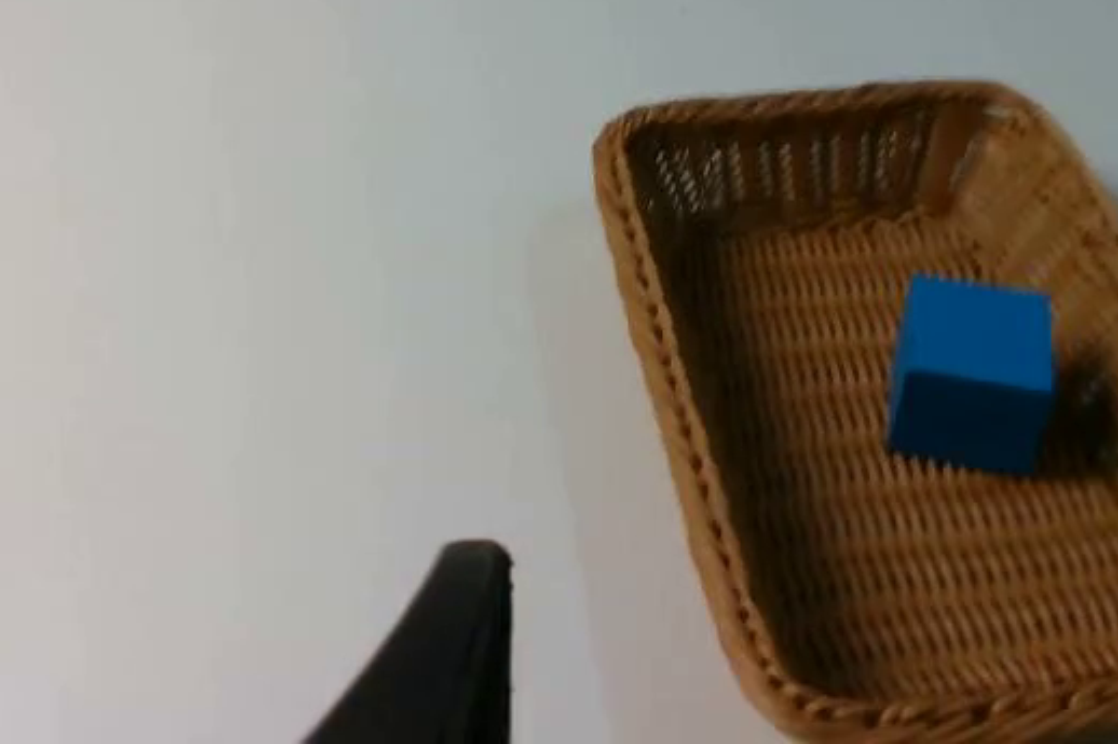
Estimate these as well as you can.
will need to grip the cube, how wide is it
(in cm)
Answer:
around 5.3cm
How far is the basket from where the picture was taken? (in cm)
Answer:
around 48.9cm
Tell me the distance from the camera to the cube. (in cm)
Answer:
around 46.0cm
